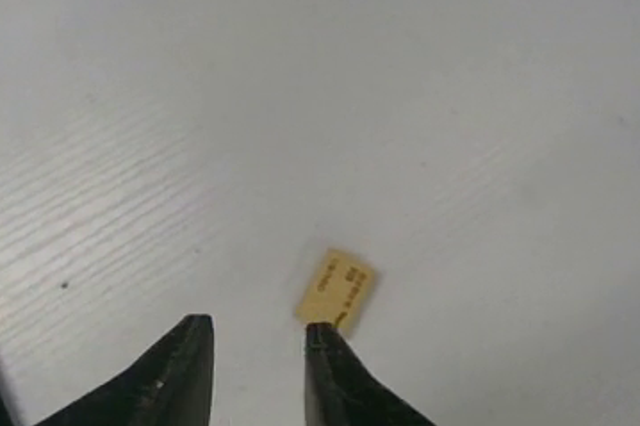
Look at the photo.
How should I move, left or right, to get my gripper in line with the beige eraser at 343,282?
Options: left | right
right
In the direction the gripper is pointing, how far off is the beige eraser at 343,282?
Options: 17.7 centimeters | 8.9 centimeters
8.9 centimeters
